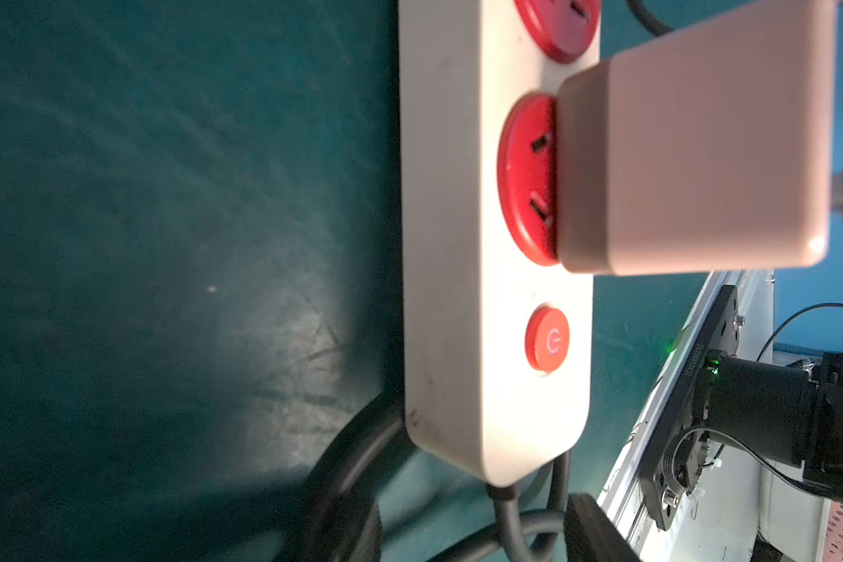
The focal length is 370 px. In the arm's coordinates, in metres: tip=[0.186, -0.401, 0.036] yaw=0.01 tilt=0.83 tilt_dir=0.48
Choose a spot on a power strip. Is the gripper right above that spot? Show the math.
Power strip: at (497, 413)
Spot straight below the gripper: (419, 456)
Offset right in the image ≈ -0.003 m
Offset up in the image ≈ 0.025 m
Image right, in the arm's axes = (cos(yaw), sin(yaw)) = (cos(0.01), sin(0.01)) = (1.000, 0.010)
Image up, in the arm's axes = (-sin(yaw), cos(yaw)) = (-0.010, 1.000)
Move = offset right · image right + offset up · image up = -0.003 · (1.000, 0.010) + 0.025 · (-0.010, 1.000) = (-0.003, 0.025) m
New position = tip + move = (0.186, -0.401) + (-0.003, 0.025) = (0.183, -0.376) m
Length of the move = √((-0.003)² + 0.025²) = 0.025 m
Lined up (within 0.02 m)? 0.025 ≥ 0.02, so no
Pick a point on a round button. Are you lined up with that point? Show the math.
Round button: at (549, 323)
Spot straight below the gripper: (419, 456)
Offset right in the image ≈ 0.011 m
Offset up in the image ≈ 0.042 m
Image right, in the arm's axes = (cos(yaw), sin(yaw)) = (cos(0.01), sin(0.01)) = (1.000, 0.010)
Image up, in the arm's axes = (-sin(yaw), cos(yaw)) = (-0.010, 1.000)
Move = offset right · image right + offset up · image up = 0.011 · (1.000, 0.010) + 0.042 · (-0.010, 1.000) = (0.011, 0.042) m
New position = tip + move = (0.186, -0.401) + (0.011, 0.042) = (0.197, -0.359) m
Length of the move = √(0.011² + 0.042²) = 0.043 m
Lined up (within 0.02 m)? 0.043 ≥ 0.02, so no
